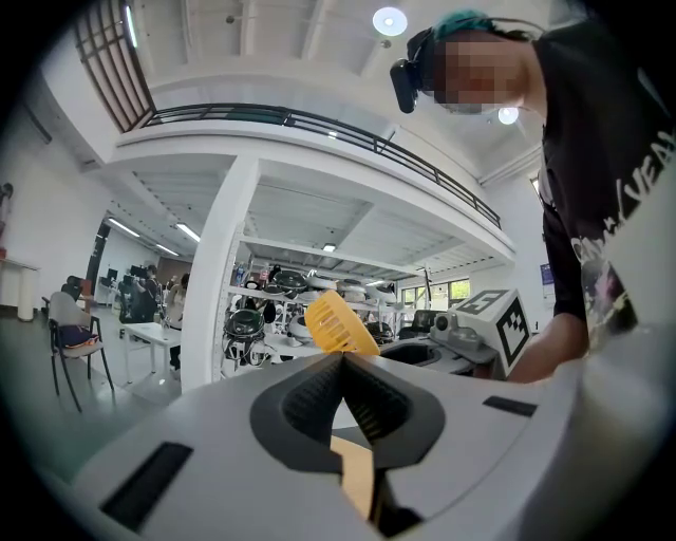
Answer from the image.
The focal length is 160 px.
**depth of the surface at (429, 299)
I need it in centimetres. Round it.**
approx. 163 centimetres

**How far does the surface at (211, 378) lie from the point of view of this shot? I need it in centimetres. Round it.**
approx. 89 centimetres

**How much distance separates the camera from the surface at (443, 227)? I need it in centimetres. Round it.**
approx. 207 centimetres

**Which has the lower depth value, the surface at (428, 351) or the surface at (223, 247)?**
the surface at (428, 351)

